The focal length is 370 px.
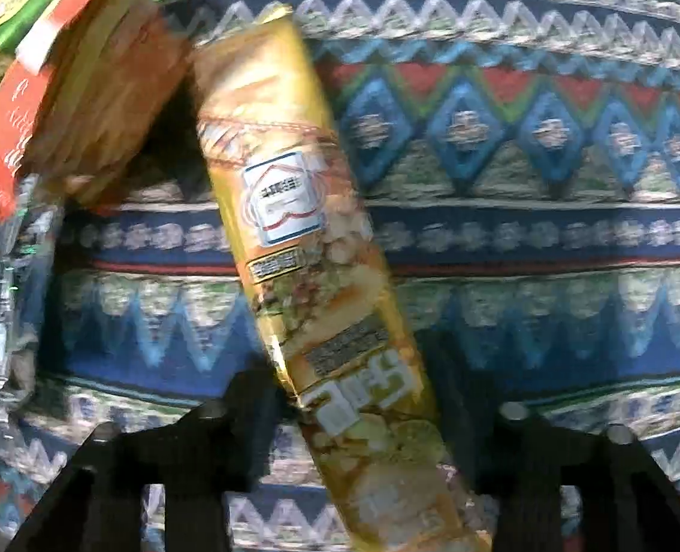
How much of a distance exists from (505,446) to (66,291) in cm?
17.3

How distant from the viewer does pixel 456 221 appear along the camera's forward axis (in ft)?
0.413

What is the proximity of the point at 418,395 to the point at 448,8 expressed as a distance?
0.152 metres

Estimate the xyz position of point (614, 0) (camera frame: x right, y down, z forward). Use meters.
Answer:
(0.138, -0.138, 0.107)

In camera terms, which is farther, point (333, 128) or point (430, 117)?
point (430, 117)

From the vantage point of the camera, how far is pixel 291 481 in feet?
0.394

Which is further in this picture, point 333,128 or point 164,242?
point 164,242

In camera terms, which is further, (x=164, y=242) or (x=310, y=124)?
(x=164, y=242)

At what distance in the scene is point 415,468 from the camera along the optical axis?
9.9 centimetres

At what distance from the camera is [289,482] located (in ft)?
0.394

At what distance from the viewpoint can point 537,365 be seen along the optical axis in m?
0.120

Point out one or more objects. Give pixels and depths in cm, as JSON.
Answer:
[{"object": "long yellow foil snack packet", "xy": [319, 245], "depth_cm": 10.2}]

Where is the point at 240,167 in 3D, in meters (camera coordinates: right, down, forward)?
(-0.030, -0.032, 0.103)

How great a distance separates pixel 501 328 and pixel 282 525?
110 millimetres

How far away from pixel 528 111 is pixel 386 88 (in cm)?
5.8

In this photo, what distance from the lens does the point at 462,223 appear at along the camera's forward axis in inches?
4.94

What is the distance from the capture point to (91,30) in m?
0.067

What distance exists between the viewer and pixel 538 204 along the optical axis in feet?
0.400
